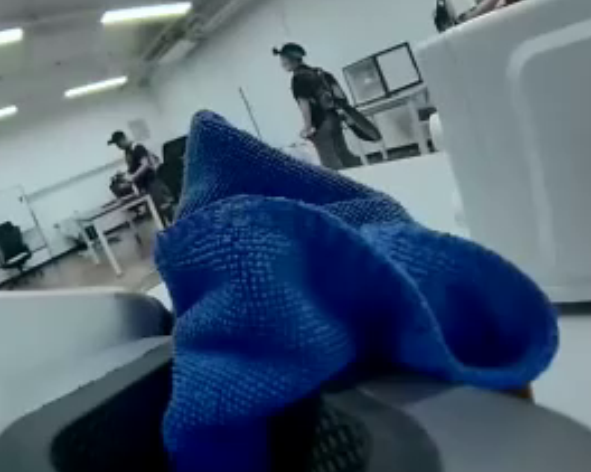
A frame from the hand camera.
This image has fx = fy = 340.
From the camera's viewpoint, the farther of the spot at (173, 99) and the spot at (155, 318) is the spot at (173, 99).
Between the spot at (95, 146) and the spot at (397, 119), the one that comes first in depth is the spot at (397, 119).
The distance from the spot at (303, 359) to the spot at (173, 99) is five hundred fifty-eight centimetres.
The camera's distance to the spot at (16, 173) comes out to three hundred ninety centimetres.
